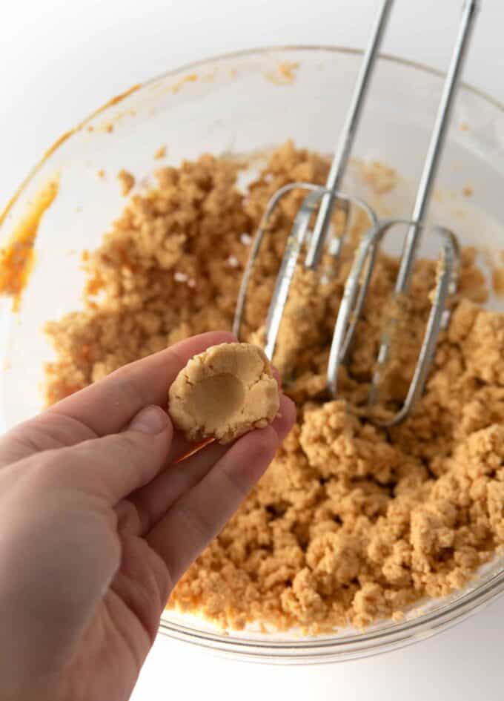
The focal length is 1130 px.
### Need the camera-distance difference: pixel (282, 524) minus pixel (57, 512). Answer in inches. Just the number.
4

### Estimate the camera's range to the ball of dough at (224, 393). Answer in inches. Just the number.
15

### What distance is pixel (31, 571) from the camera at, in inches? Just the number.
12

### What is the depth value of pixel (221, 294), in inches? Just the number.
19

